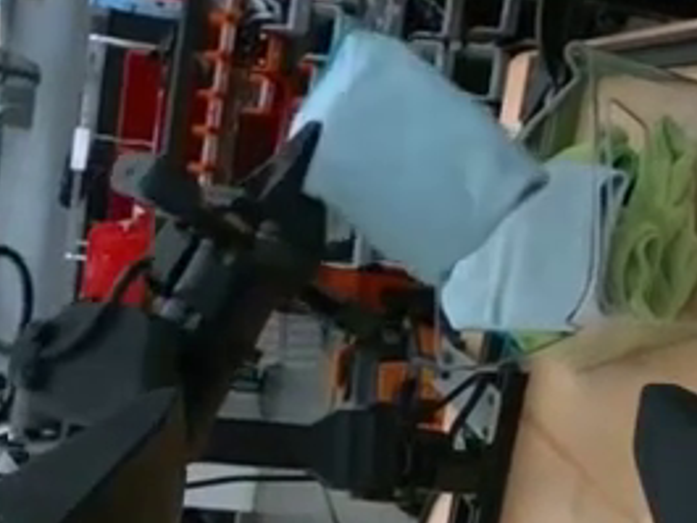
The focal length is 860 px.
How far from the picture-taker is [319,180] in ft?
1.644

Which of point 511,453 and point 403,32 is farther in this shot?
point 403,32

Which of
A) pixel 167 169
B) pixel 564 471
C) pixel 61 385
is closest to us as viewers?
pixel 61 385

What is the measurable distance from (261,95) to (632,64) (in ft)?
6.346

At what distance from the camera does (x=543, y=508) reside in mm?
697

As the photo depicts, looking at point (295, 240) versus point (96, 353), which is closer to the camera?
point (96, 353)

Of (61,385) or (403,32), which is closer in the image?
(61,385)

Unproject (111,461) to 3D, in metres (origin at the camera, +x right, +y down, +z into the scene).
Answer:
(-0.023, 0.019, 0.081)

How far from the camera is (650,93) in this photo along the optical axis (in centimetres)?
57.6

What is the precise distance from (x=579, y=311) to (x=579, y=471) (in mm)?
203

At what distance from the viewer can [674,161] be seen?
518mm

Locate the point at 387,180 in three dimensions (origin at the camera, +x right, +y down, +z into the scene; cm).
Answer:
(2.2, -4.7, 49.4)

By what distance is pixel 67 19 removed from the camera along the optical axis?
15.737 feet

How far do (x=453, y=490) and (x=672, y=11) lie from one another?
0.456 m

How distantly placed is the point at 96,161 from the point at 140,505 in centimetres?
463.4

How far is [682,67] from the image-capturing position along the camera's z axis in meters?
0.574

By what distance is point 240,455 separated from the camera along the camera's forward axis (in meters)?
0.732

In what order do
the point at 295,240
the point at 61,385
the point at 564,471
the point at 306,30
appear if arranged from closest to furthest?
the point at 61,385, the point at 295,240, the point at 564,471, the point at 306,30

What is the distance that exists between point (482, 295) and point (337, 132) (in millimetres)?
177

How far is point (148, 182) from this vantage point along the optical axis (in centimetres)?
44.3

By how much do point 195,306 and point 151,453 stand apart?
1.299 ft

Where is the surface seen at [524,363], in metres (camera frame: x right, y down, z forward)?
(0.157, 0.092, 0.765)

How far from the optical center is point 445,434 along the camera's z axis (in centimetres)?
79.0
